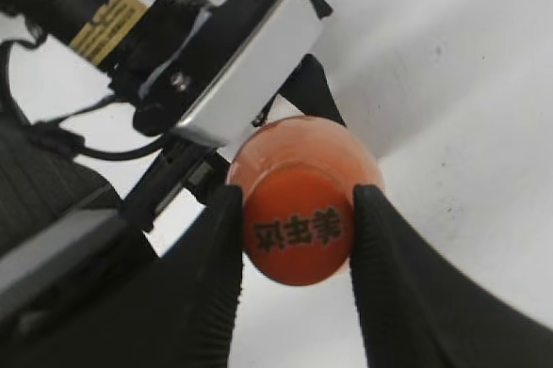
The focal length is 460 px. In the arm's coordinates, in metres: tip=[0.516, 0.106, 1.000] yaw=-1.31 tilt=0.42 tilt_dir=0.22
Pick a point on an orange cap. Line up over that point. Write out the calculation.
Orange cap: pixel (297, 237)
Going straight down, the gripper lands at: (299, 221)
Gap right in the image ≈ -0.001 m
Gap up in the image ≈ -0.003 m
Image right, in the arm's axes = (cos(yaw), sin(yaw)) = (cos(-1.31), sin(-1.31)) = (0.258, -0.966)
Image up, in the arm's axes = (-sin(yaw), cos(yaw)) = (0.966, 0.258)
Move = gap right · image right + gap up · image up = -0.001 · (0.258, -0.966) + (-0.003) · (0.966, 0.258) = (-0.003, 0.000) m
Goal = tip + move = (0.516, 0.106) + (-0.003, 0.000) = (0.513, 0.106) m
Distance to move = √((-0.003)² + 0.000²) = 0.003 m
Lined up to begin with (within 0.02 m)? 0.003 < 0.02, so yes
